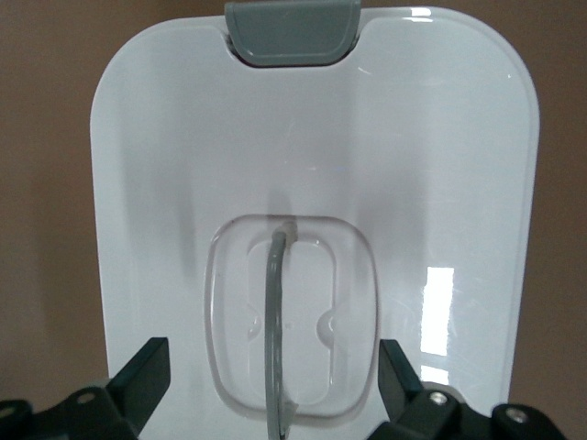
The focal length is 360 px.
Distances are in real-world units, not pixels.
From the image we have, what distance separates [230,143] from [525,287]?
165 mm

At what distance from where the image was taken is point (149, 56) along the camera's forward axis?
18.0cm

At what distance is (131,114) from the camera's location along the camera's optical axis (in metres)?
0.187

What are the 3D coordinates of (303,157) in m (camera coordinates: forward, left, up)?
(0.176, -0.003, 0.033)

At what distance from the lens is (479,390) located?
0.184 meters

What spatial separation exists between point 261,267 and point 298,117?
8.0 centimetres

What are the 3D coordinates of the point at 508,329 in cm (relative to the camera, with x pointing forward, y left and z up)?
(17.7, -10.6, -5.3)

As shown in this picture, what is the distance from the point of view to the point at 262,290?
194 mm

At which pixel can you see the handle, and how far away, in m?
(275, 322), 0.172 m

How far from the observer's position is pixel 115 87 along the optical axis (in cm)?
18.6

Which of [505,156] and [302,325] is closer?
[505,156]

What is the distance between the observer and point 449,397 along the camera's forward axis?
0.104m

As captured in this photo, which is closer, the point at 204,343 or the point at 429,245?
the point at 429,245

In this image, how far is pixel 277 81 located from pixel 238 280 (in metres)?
0.105

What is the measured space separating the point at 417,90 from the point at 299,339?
0.458 feet

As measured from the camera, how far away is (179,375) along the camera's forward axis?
0.693 ft

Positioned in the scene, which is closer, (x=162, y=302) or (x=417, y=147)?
(x=417, y=147)

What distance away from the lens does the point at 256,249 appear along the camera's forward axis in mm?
189
